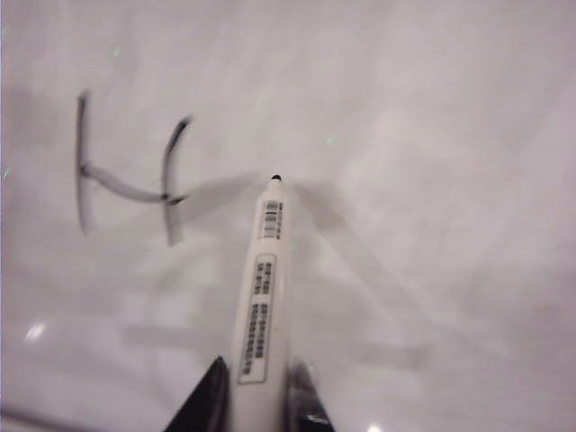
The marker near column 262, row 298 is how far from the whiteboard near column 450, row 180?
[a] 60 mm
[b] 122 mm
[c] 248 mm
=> b
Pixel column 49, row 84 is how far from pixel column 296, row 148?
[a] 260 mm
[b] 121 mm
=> b
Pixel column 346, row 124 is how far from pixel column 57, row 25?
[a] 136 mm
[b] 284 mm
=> a
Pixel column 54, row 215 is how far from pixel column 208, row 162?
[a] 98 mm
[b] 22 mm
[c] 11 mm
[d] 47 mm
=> a
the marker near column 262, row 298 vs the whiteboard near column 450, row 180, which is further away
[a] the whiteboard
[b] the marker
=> a
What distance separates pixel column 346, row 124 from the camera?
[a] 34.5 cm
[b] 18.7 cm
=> b
